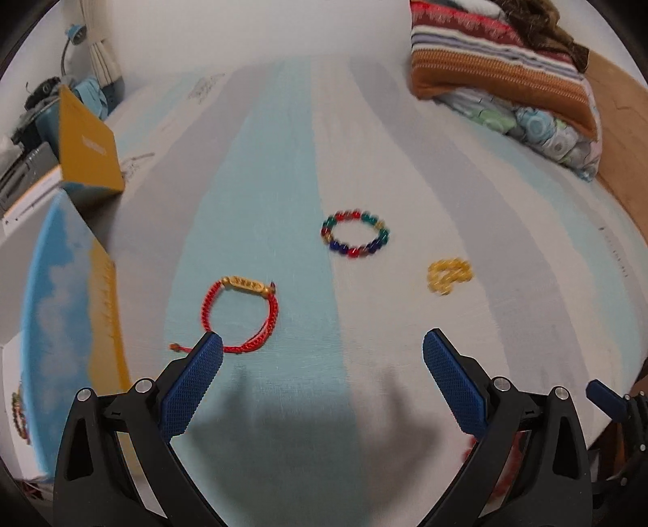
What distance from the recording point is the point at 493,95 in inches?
19.19

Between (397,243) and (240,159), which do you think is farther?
(240,159)

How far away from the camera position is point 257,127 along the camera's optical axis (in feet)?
1.372

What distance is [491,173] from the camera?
1.181ft

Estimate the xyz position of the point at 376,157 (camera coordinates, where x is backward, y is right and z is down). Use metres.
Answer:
(-0.351, 0.084, -0.168)

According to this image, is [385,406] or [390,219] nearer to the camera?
[385,406]

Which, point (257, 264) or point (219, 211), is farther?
point (219, 211)

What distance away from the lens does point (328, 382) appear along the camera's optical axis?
6.45 inches

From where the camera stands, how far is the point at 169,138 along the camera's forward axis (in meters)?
0.426

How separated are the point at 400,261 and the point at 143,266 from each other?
0.864ft

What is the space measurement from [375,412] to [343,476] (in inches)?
2.11

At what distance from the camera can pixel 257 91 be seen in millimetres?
571

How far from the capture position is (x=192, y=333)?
17.8 centimetres

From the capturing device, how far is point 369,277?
215 mm

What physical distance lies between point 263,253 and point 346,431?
0.547 feet

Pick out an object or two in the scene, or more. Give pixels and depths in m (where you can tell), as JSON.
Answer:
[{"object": "gold bar", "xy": [246, 284], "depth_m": 0.198}, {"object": "lamp", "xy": [73, 32]}, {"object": "multicolour bead bracelet", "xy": [355, 234]}, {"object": "small yellow bead bracelet", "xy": [448, 276]}]

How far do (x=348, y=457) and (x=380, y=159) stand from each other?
14.49 inches

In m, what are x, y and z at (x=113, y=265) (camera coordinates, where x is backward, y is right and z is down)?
(-0.212, -0.239, -0.002)
